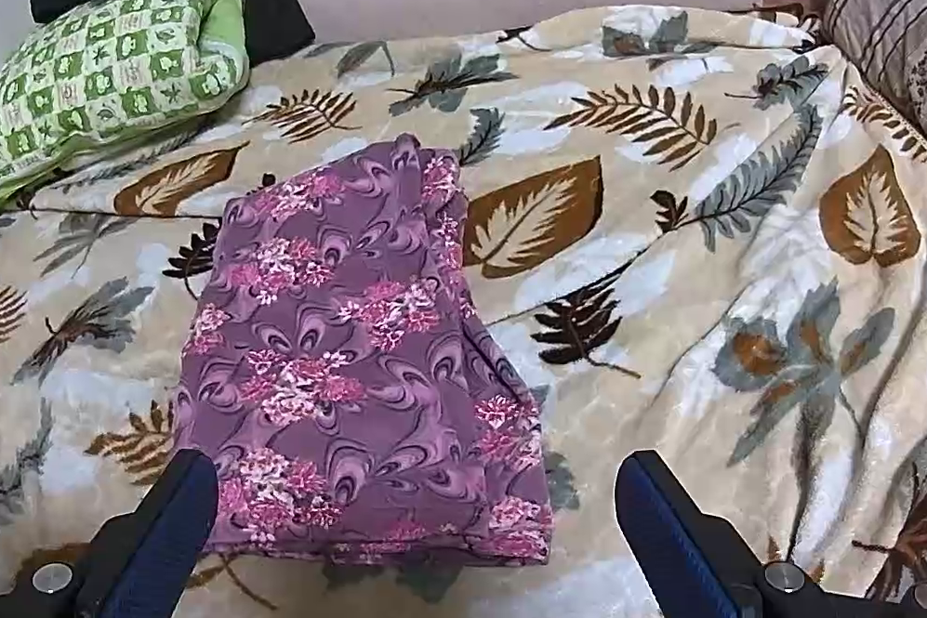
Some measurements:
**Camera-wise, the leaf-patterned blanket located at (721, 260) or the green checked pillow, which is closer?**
The leaf-patterned blanket.

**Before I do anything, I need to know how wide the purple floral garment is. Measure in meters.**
0.205 m.

